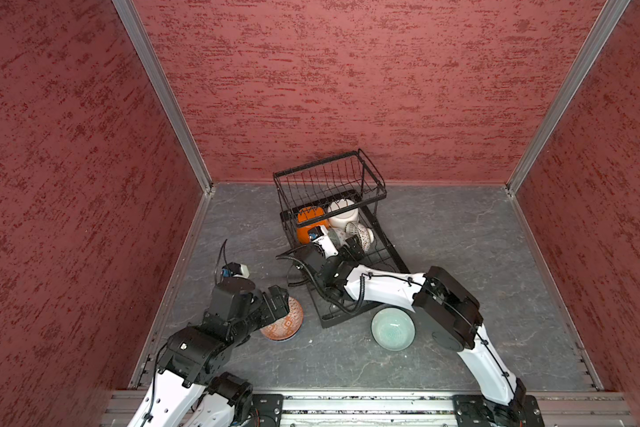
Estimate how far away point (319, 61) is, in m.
0.90
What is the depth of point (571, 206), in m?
0.96
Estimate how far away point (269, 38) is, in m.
0.85
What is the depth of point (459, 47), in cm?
87.5
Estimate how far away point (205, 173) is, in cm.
121.5
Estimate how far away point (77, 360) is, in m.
0.67
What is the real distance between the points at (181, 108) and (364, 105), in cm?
58.4
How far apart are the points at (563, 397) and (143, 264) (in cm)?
114.0
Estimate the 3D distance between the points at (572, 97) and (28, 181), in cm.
133.5
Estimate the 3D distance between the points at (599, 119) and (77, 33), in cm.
126.2
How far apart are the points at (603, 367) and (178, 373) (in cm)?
100.6
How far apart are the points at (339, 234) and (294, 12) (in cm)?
59.5
